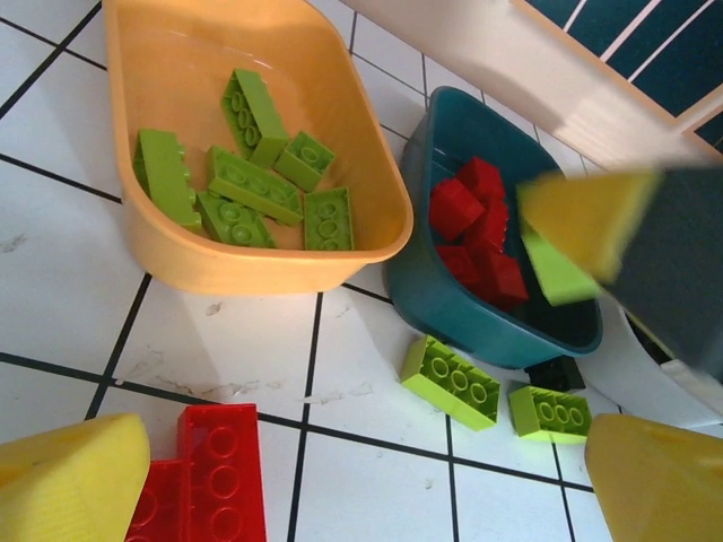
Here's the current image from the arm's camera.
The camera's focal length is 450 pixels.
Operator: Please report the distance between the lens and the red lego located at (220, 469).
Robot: around 18.6 cm
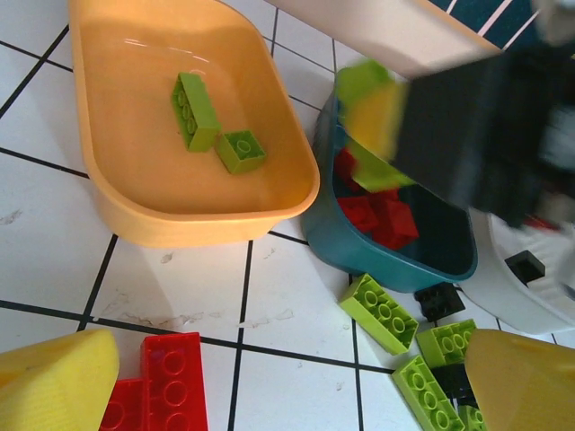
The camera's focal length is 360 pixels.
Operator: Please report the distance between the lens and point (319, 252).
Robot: around 30.7 cm
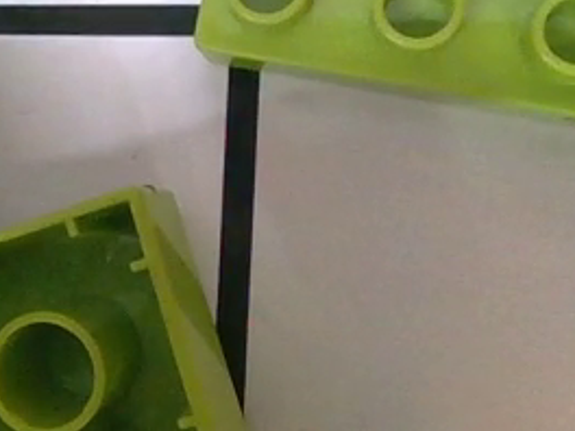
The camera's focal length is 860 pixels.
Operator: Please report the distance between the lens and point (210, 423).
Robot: around 8.6 cm
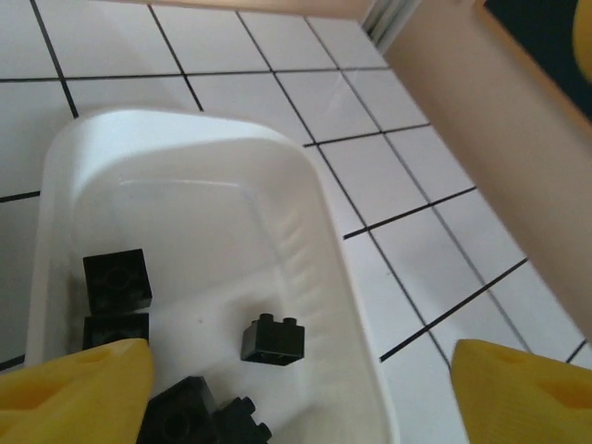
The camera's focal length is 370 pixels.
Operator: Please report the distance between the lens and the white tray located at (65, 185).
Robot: around 19.7 cm
